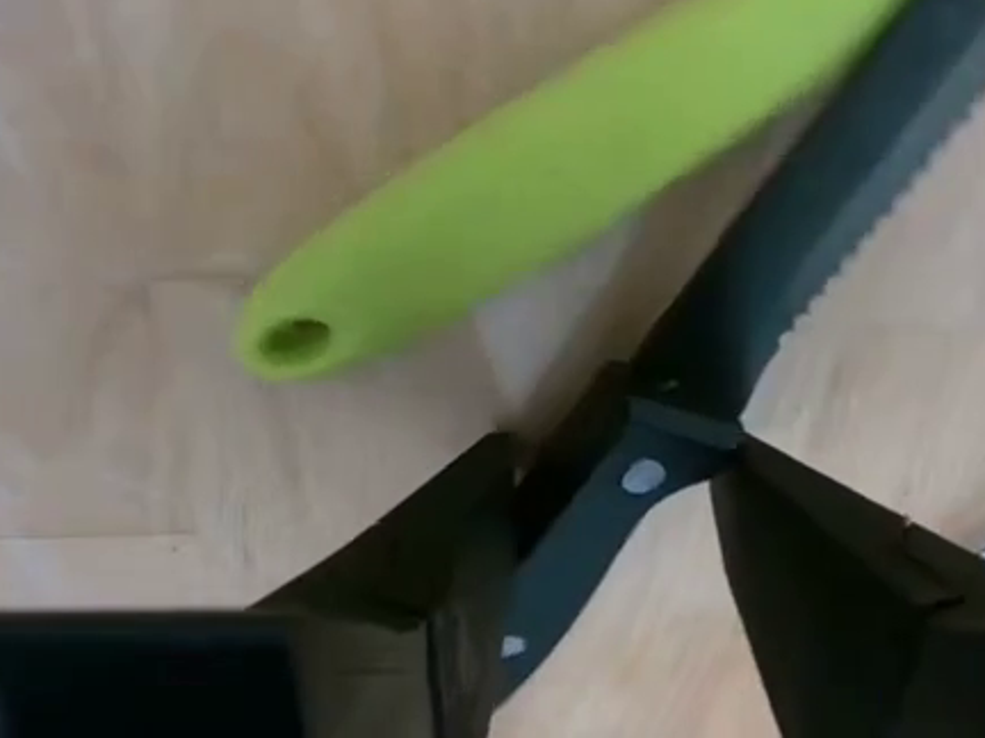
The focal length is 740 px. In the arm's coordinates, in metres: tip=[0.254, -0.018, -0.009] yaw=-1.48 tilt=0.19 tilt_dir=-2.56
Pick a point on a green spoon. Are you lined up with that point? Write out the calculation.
Green spoon: at (582, 149)
Where the gripper would land: (609, 460)
Error right in the picture ≈ -0.007 m
Error up in the picture ≈ 0.050 m
Picture right, in the arm's axes = (cos(yaw), sin(yaw)) = (cos(-1.48), sin(-1.48)) = (0.091, -0.996)
Picture up, in the arm's axes = (-sin(yaw), cos(yaw)) = (0.996, 0.091)
Move = error right × picture right + error up × picture up = -0.007 × (0.091, -0.996) + 0.050 × (0.996, 0.091) = (0.049, 0.012) m
Goal = tip + move = (0.254, -0.018) + (0.049, 0.012) = (0.303, -0.006) m
Distance to move = √(0.049² + 0.012²) = 0.050 m
Lined up (within 0.02 m)? 0.050 ≥ 0.02, so no
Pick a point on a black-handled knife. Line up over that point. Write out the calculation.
Black-handled knife: at (856, 171)
Where the gripper would land: (609, 460)
Error right in the picture ≈ 0.023 m
Error up in the picture ≈ 0.046 m
Picture right, in the arm's axes = (cos(yaw), sin(yaw)) = (cos(-1.48), sin(-1.48)) = (0.091, -0.996)
Picture up, in the arm's axes = (-sin(yaw), cos(yaw)) = (0.996, 0.091)
Move = error right × picture right + error up × picture up = 0.023 × (0.091, -0.996) + 0.046 × (0.996, 0.091) = (0.048, -0.019) m
Goal = tip + move = (0.254, -0.018) + (0.048, -0.019) = (0.302, -0.037) m
Distance to move = √(0.048² + (-0.019)²) = 0.052 m
Lined up to begin with (within 0.02 m)? 0.052 ≥ 0.02, so no
